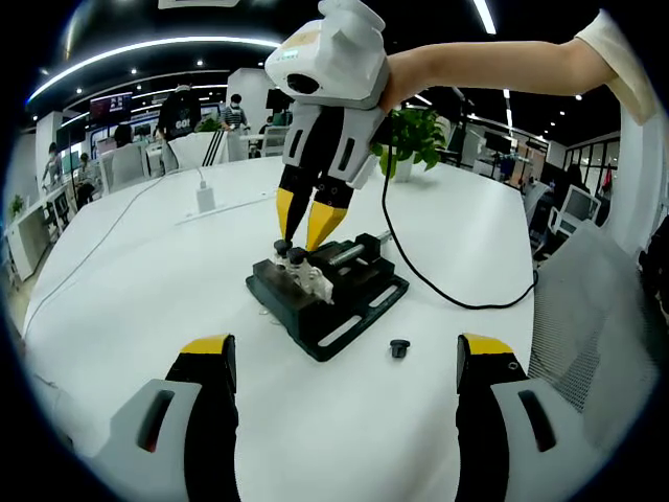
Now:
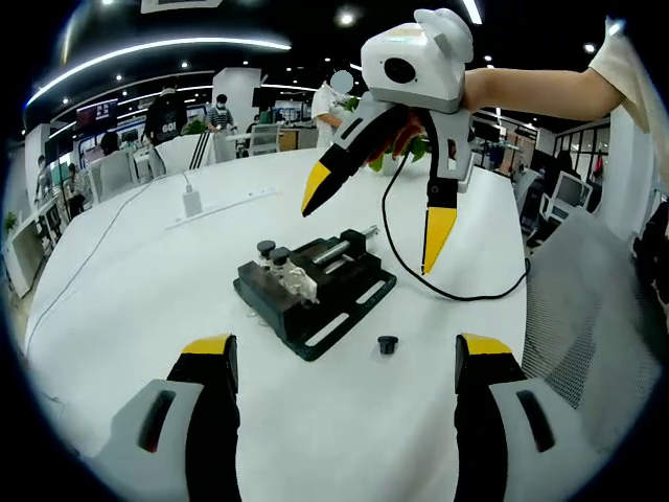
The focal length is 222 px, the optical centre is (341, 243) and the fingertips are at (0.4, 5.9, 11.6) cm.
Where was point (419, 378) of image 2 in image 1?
[429, 382]
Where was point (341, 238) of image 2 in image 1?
[356, 242]
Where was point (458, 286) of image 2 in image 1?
[467, 294]
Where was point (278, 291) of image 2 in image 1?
[293, 290]
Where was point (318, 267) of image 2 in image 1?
[333, 268]
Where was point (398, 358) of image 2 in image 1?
[409, 362]
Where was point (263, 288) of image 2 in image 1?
[278, 286]
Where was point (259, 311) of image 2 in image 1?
[272, 309]
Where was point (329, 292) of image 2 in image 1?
[343, 294]
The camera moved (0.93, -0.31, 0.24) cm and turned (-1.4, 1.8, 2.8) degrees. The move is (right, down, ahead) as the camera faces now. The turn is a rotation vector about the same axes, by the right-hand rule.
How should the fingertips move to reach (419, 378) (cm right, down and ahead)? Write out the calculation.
Same point in image 1: (429, 382)
Lens distortion: too large to triangulate
Depth by eye ~ 15.8 cm
Right of the camera ~ 6.8 cm
Down from the camera ~ 11.7 cm
Offset = (right, down, depth) - fingertips = (6.8, 11.7, 15.8) - (0.4, 5.9, 11.6) = (6.4, 5.8, 4.2) cm
If I closed now, would that point be between the fingertips? no
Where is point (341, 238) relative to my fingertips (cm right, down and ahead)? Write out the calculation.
Same point in image 1: (356, 242)
Lens distortion: small
With the camera's turn undone = (356, 242) rotated by (1.4, -1.8, -2.8) degrees = (349, 236)
Parallax in x = 349 - 341 = 8 px, too small to triangulate
Depth by eye ~ 28.0 cm
Right of the camera = (x - centre x) * depth / focal length = (341 - 341) * 28.0 / 222 = 0.0 cm
Down from the camera = (y - centre y) * depth / focal length = (238 - 243) * 28.0 / 222 = -0.6 cm
Offset = (right, down, depth) - fingertips = (0.0, -0.6, 28.0) - (0.4, 5.9, 11.6) = (-0.4, -6.5, 16.4) cm
If I closed now, would that point be between the fingertips? no
